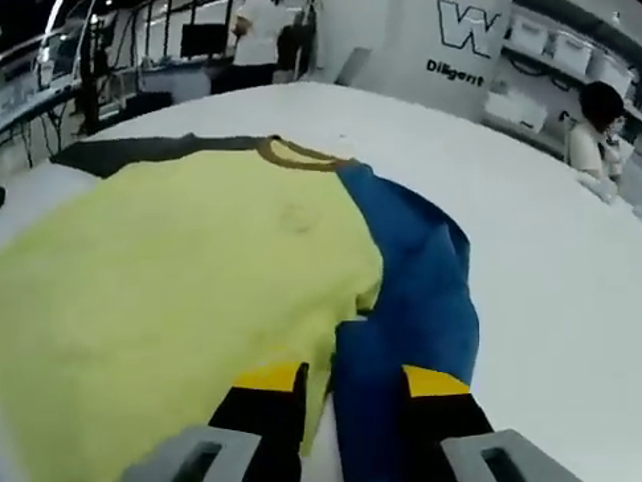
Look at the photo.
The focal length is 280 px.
How far is the spot at 319,142 from where the picture was taken? Roughly is fine.
=> Approx. 0.39 meters
How far is the spot at 539,313 from where the picture was taken? Roughly is fine.
=> Approx. 0.17 meters
Quick check: how far is the spot at 473,97 from the blue sleeve at pixel 411,303? Roughly is fine.
=> Approx. 2.50 meters
Out of the spot at 544,187 and the spot at 249,346, which is closer in?
=> The spot at 249,346
Could you estimate how far the blue sleeve at pixel 411,303 is from the camera? Roughly is fine.
=> Approx. 0.15 meters
